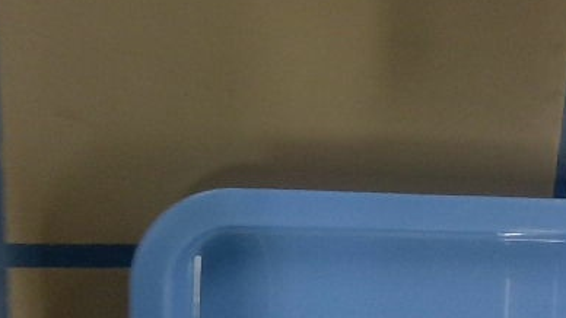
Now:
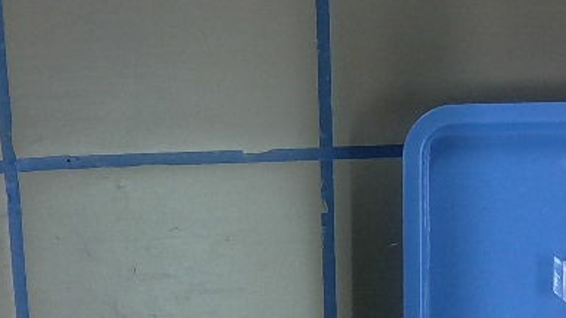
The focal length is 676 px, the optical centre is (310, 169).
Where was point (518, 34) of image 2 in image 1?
[373, 61]
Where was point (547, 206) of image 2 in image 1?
out of view
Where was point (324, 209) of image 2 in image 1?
out of view
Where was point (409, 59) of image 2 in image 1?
[167, 88]
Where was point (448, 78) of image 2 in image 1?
[240, 129]
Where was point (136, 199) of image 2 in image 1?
out of view
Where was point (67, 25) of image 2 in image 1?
out of view
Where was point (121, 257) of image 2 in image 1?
out of view
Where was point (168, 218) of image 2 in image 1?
out of view
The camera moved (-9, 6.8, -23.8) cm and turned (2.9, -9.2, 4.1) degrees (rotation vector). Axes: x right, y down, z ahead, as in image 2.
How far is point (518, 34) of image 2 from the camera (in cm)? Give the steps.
Match in image 1: (373, 61)
Lens distortion: small
With the camera's turn undone = (373, 61) rotated by (-2.9, 9.2, -4.1) degrees = (477, 85)
Disparity in y = 85 − 34 = 51 px
Pixels from centre = 85 − 169 = -84 px
Depth = (focal length × move down − pixels from centre × move ahead) ÷ disparity = (676 × 6.8 − (-84) × (-23.8)) ÷ 51 = (4596.8 − 1999.2) ÷ 51 = 2597.6 ÷ 51 = 50.9 cm
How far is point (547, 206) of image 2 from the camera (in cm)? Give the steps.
Match in image 1: out of view, so can't triangulate
Depth ≈ 53.0 cm
